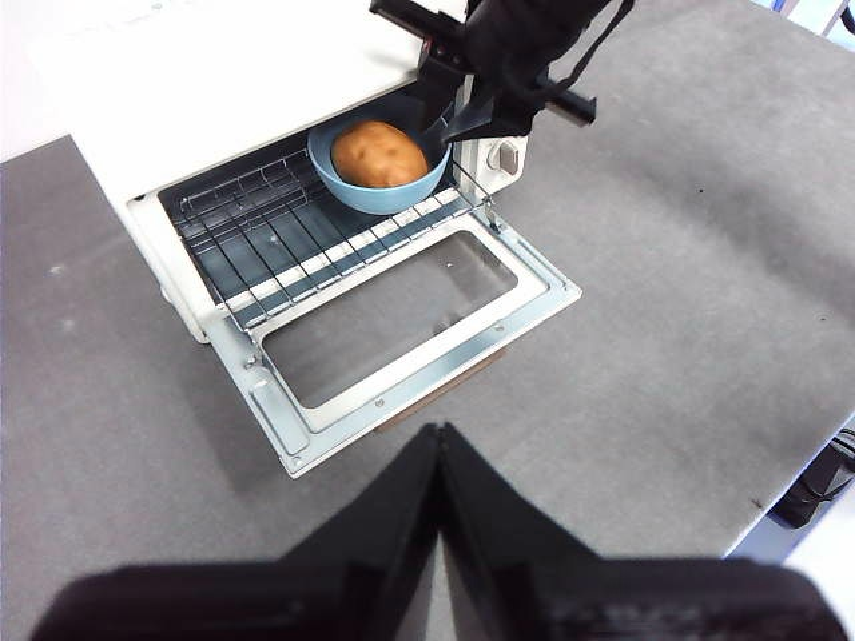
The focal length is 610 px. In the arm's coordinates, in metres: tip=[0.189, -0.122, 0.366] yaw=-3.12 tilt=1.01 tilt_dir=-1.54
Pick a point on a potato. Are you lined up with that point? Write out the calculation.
Potato: at (378, 152)
Going straight down, the gripper lands: below the image
Gap right in the image ≈ -0.054 m
Gap up in the image ≈ 0.375 m
Image right, in the arm's axes = (cos(yaw), sin(yaw)) = (cos(-3.12), sin(-3.12)) = (-1.000, -0.022)
Image up, in the arm's axes = (-sin(yaw), cos(yaw)) = (0.022, -1.000)
Move = gap right * image right + gap up * image up = -0.054 * (-1.000, -0.022) + 0.375 * (0.022, -1.000) = (0.062, -0.374) m
New position = tip + move = (0.189, -0.122) + (0.062, -0.374) = (0.251, -0.496) m
Length of the move = sqrt(0.062^2 + (-0.374)^2) = 0.379 m
Lined up (within 0.02 m)? 0.379 >= 0.02, so no
